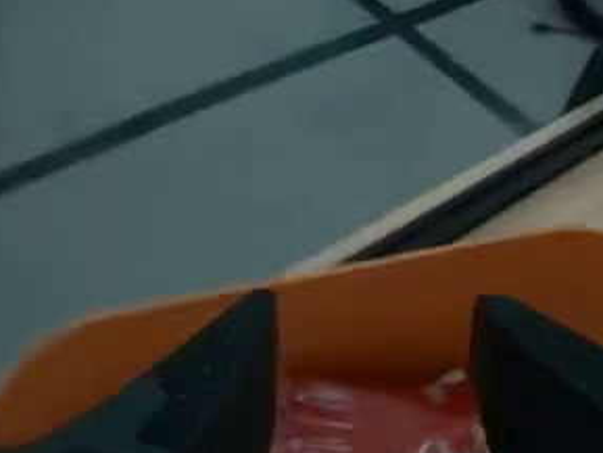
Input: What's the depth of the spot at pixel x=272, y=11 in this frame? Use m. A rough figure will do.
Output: 2.1
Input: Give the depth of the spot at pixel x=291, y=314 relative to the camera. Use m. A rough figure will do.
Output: 0.3
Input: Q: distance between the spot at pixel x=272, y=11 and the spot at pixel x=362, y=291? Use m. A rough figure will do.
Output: 1.9
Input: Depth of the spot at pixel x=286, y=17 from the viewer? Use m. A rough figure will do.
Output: 2.1
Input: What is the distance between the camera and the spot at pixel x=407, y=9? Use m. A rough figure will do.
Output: 2.1
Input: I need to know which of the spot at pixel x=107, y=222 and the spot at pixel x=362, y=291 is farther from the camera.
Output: spot at pixel x=107, y=222
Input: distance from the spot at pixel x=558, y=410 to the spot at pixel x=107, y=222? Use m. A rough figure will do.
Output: 1.5
